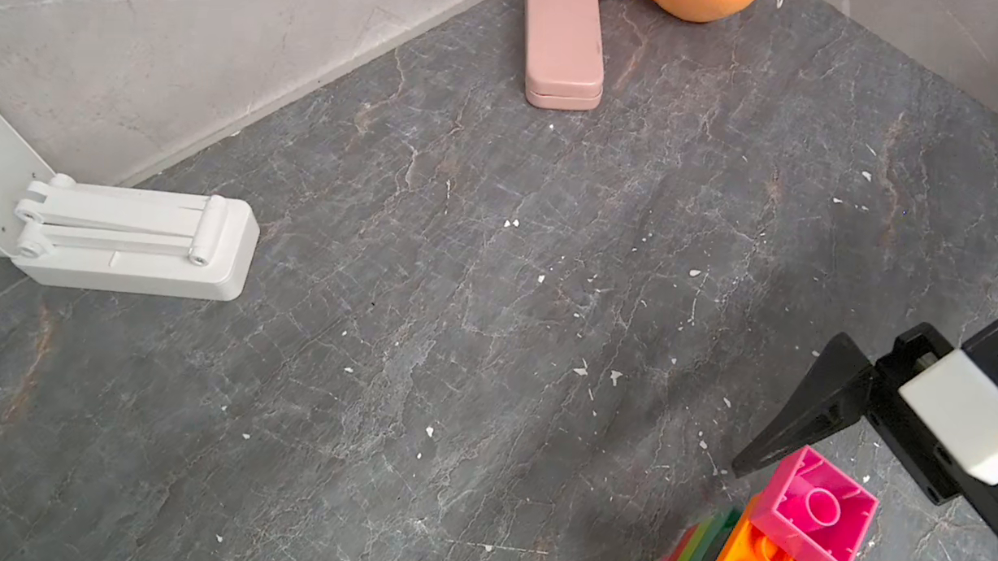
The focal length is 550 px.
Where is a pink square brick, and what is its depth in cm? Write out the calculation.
Location: (815, 510)
Endpoints: (786, 552), (846, 475)
Size in the image = √((846 − 786)² + (552 − 475)²) = 98 px
True size ≈ 3.7 cm
Distance from the camera = focal length × true size / size in the image = 550 × 3.7 / 98 = 20.8 cm
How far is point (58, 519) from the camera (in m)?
0.314
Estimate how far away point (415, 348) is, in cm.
38.0
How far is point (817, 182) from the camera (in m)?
0.488
